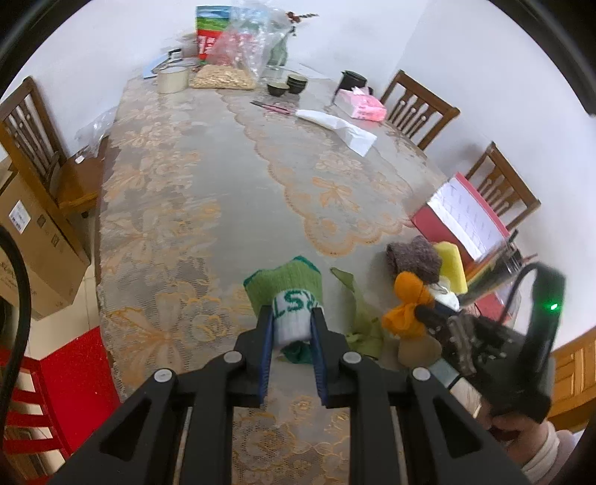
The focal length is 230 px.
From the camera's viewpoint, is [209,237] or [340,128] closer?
[209,237]

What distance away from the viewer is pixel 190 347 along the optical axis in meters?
0.18

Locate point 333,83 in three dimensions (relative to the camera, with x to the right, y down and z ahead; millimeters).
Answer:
(188, -712, 742)

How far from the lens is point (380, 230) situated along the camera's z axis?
32.6cm

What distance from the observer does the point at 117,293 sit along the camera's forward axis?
18.7 centimetres

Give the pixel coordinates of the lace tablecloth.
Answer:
(178, 208)

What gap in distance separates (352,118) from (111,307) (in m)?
0.68

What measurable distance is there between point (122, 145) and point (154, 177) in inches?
5.40

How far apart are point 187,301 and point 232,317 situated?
0.05 meters

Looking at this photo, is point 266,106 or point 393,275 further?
point 266,106

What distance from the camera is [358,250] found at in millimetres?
293

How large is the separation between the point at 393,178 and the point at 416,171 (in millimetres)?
129

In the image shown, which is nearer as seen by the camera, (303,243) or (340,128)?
(303,243)

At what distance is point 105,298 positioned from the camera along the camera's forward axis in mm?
179

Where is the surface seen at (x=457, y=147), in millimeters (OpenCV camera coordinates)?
(976, -619, 936)

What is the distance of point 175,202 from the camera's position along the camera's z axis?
0.26 meters

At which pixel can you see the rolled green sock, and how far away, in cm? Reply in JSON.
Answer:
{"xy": [284, 287], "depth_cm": 12.2}

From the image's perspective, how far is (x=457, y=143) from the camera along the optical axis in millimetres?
927

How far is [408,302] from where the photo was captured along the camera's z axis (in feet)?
0.71
